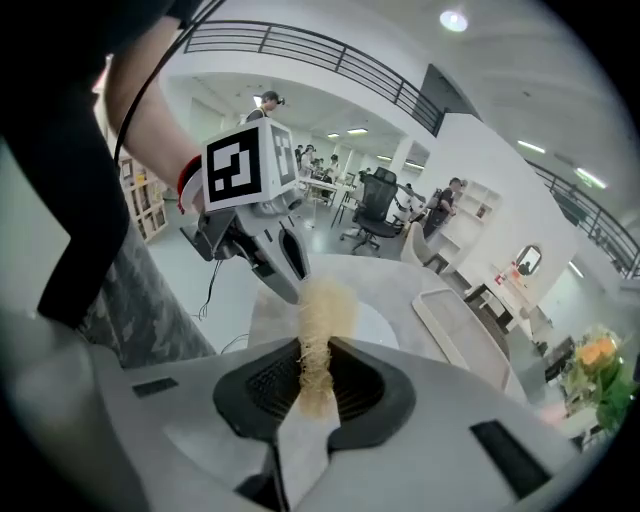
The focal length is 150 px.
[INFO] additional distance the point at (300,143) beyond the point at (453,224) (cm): 112.8
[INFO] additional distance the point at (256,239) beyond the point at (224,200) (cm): 2.6
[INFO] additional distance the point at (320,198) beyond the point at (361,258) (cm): 277.7
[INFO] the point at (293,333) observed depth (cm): 19.1
